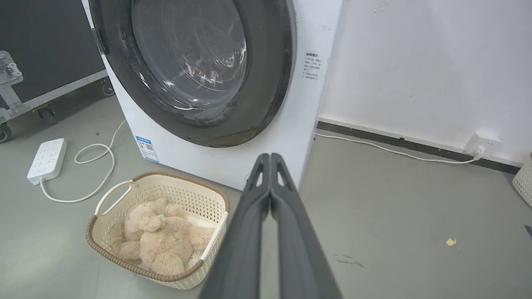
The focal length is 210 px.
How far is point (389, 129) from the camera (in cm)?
94.3
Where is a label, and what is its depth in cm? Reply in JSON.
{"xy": [313, 61], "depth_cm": 37.3}
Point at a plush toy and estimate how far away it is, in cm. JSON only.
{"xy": [144, 218], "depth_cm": 49.5}
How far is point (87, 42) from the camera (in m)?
1.04
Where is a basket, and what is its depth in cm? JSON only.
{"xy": [189, 192], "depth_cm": 59.8}
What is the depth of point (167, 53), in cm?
52.5
